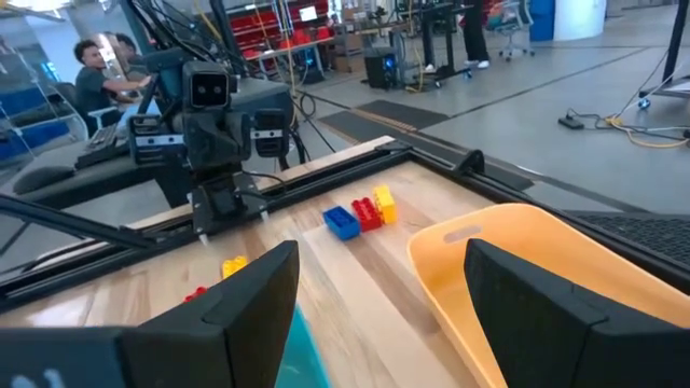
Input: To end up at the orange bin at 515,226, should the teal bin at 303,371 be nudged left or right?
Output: right
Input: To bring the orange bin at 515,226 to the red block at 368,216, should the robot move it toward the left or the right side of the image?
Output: left
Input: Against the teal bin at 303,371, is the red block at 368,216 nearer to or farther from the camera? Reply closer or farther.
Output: farther
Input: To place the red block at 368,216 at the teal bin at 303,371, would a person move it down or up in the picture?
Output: down
